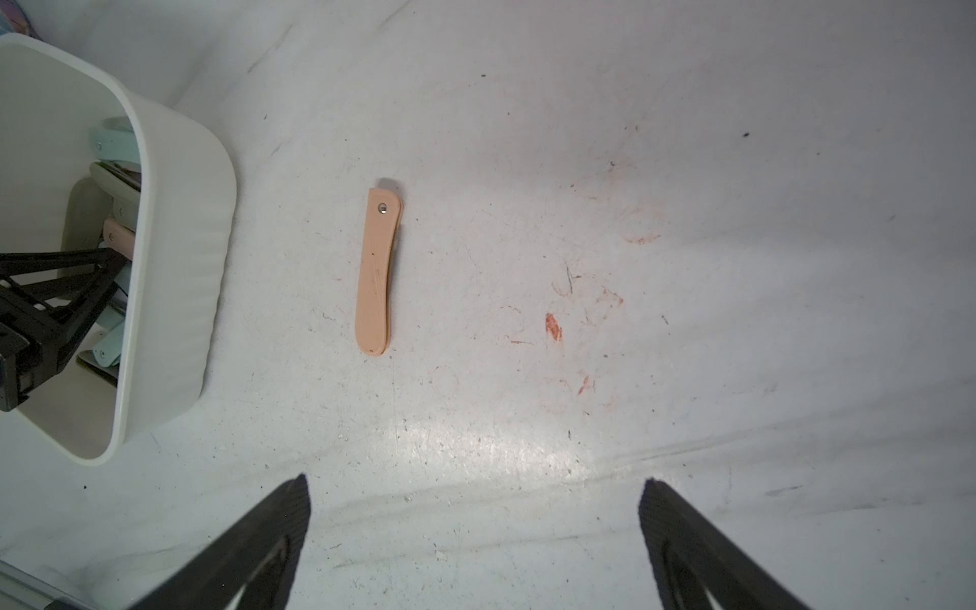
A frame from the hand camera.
The axial distance from the jaws to the white storage box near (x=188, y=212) is 0.148m.
In the camera picture, the vertical way to aim at the white storage box is up.
In this image, the white storage box sits on the gripper's left.
